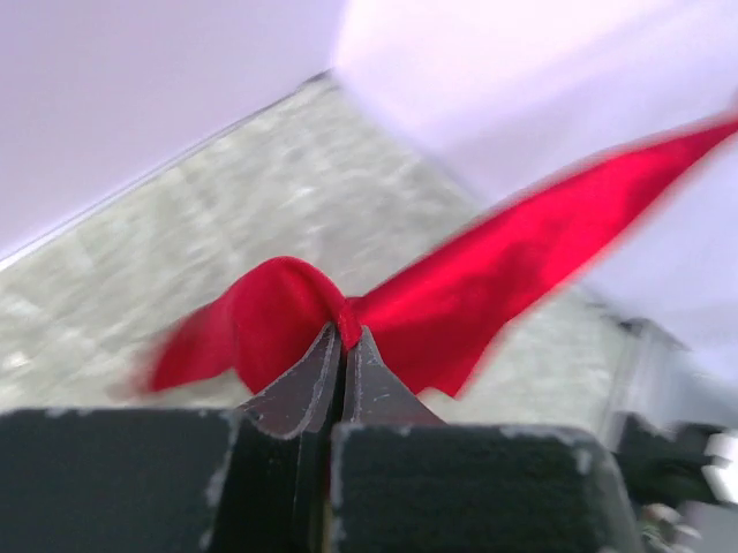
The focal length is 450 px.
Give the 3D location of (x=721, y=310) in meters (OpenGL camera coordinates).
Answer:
(0.551, -0.048, -0.695)

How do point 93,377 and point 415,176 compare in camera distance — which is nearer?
point 93,377

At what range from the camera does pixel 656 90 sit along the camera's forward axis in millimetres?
556

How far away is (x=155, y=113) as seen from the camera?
1.705 feet

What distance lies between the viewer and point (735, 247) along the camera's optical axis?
0.623 metres

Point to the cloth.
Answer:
[278, 317]

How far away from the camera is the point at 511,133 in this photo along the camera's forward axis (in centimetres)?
69.8

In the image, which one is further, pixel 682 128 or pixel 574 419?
pixel 574 419

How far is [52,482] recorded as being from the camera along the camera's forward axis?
31mm

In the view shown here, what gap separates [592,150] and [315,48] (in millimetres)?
453

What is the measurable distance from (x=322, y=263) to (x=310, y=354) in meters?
0.512

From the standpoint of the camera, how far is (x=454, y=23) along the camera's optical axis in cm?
63.8

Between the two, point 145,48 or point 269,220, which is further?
point 269,220

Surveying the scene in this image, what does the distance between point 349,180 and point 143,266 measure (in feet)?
1.072

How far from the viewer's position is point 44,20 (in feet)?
1.143

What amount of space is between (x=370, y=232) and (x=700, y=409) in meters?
0.616

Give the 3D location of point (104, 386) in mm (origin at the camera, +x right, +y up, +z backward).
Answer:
(-271, -111, -461)

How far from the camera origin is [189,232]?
57.3 cm
